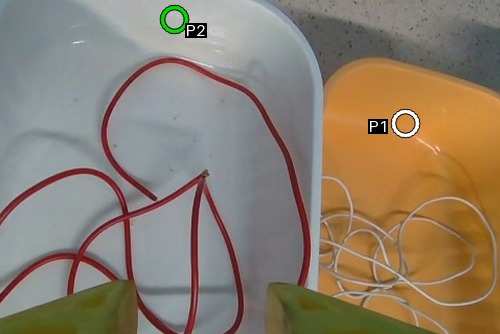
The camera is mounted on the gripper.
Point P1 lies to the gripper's right.
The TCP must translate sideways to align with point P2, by 0.017 m to the left.
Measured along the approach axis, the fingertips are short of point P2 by 0.173 m.
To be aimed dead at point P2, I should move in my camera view up.
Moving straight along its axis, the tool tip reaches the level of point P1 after 0.201 m.
